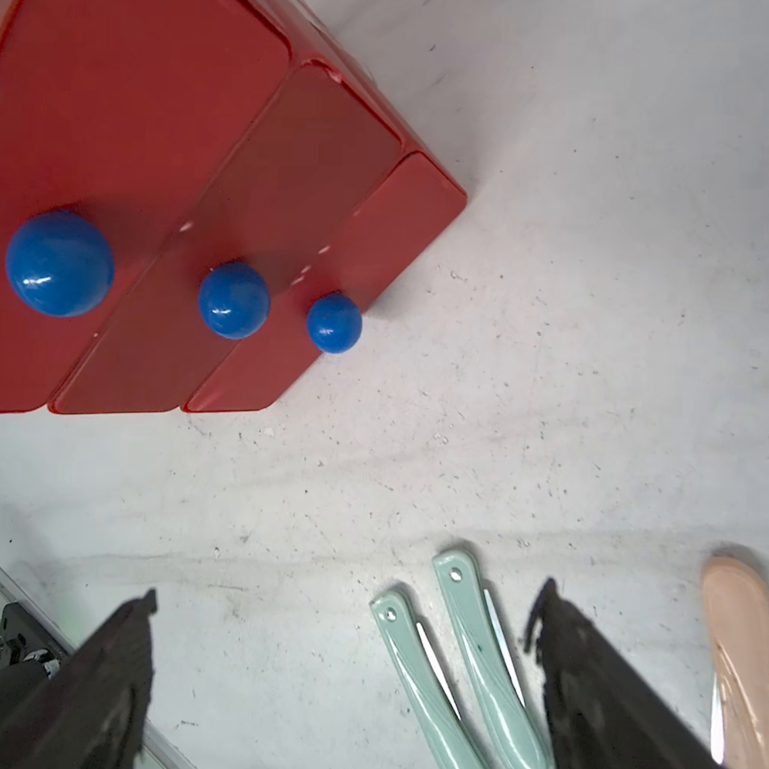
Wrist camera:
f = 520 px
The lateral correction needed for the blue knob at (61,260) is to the left.
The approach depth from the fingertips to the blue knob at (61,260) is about 86 millimetres.
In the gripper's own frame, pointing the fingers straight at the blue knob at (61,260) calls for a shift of 88 millimetres left and 36 millimetres up.
